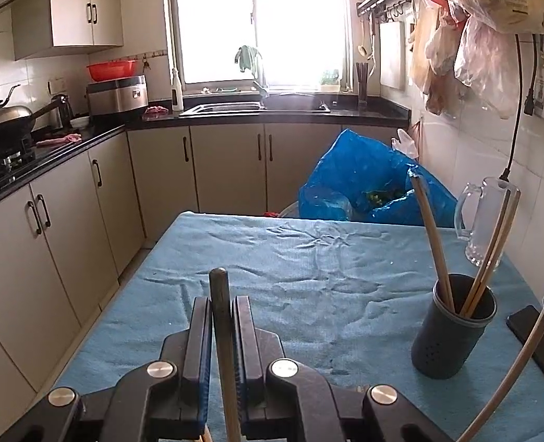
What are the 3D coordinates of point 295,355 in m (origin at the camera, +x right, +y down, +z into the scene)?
(0.031, 0.158, 0.355)

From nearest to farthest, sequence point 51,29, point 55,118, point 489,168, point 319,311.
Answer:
point 319,311 < point 489,168 < point 51,29 < point 55,118

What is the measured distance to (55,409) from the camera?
0.166ft

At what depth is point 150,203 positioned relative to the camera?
1716 mm

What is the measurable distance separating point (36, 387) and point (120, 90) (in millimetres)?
1410

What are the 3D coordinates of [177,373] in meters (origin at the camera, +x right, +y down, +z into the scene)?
(-0.023, 0.040, 0.073)

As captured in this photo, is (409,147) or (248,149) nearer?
(409,147)

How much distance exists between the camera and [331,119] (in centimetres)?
145.0

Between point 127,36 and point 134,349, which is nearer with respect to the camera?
point 134,349

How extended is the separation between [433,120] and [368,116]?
37.0 centimetres

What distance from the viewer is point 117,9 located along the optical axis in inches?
63.59

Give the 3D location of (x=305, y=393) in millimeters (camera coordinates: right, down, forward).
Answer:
(9, 41, 69)

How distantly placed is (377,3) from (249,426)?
1720 mm

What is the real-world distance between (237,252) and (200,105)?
163.5 centimetres

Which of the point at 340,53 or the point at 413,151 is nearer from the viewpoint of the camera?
the point at 413,151

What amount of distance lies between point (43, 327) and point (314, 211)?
103.3 centimetres

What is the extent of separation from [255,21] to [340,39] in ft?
1.830

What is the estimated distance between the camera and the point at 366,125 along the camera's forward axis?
56.87 inches

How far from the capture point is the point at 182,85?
2.021 m

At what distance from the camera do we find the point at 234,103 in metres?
1.787

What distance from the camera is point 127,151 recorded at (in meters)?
1.538

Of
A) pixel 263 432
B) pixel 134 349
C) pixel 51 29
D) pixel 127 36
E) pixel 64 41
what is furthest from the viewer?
pixel 127 36

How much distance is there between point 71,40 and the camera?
4.064 feet
